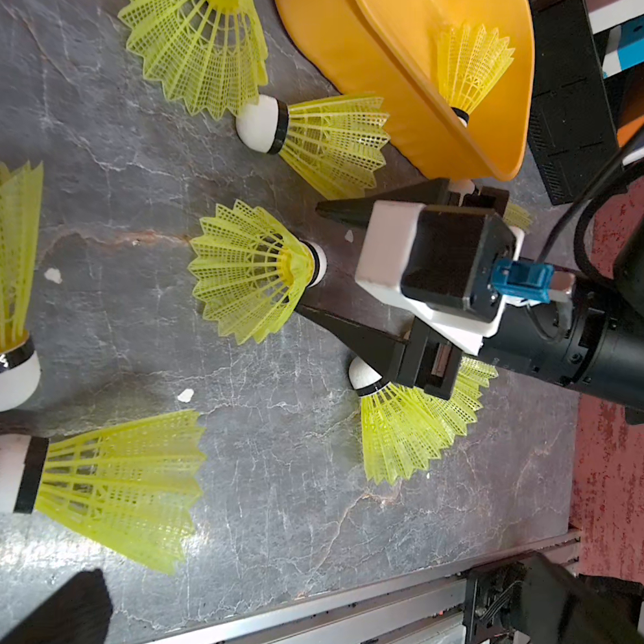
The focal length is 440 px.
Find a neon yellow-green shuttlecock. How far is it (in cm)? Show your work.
Location: (191, 18)
Edges: (129, 50), (260, 24)
Apparent size = √((260 - 129)² + (50 - 24)²) = 134 px
Physical size ≈ 6.1 cm
Distance from the camera = focal length × physical size / apparent size = 440 × 6.1 / 134 = 20.0 cm
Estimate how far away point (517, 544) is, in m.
0.55
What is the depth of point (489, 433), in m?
0.49
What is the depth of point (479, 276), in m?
0.14
